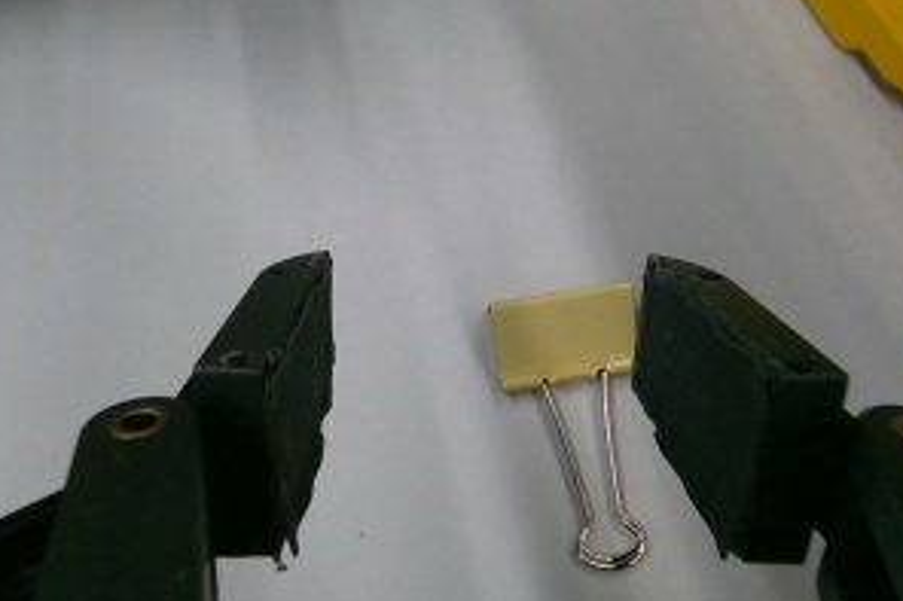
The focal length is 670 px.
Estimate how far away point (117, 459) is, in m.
0.061
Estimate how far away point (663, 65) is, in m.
0.250
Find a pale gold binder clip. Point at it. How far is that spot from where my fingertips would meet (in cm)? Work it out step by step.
Where the fingertips would meet: pixel (473, 291), depth ≈ 11.2 cm
Pale gold binder clip: pixel (562, 334), depth ≈ 19.2 cm
Forward = object depth − fingertip depth = 19.2 − 11.2 = 8.0 cm
Right of the fingertips ≈ 3.2 cm
Down from the fingertips ≈ 1.7 cm
Straight-line distance = √(forward² + right² + down²) = √(8.0² + 3.2² + 1.7²) = 8.8 cm
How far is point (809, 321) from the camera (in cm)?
20.1
